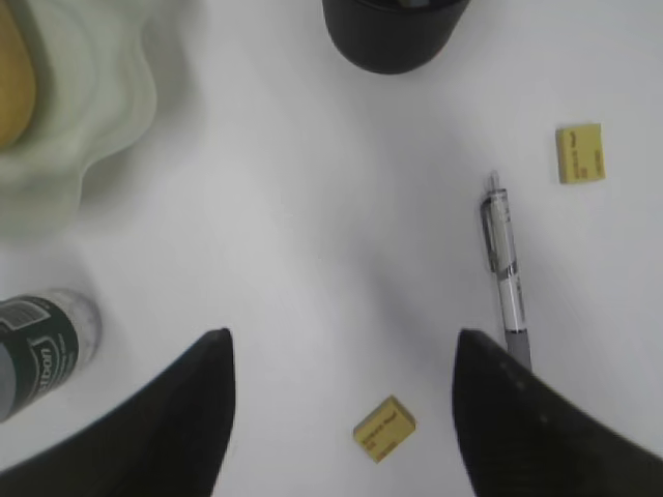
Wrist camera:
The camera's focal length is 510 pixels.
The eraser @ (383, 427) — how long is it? 3.5 cm
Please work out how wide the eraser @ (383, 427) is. 2.3 cm
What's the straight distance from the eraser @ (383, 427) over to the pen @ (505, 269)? 11.6 cm
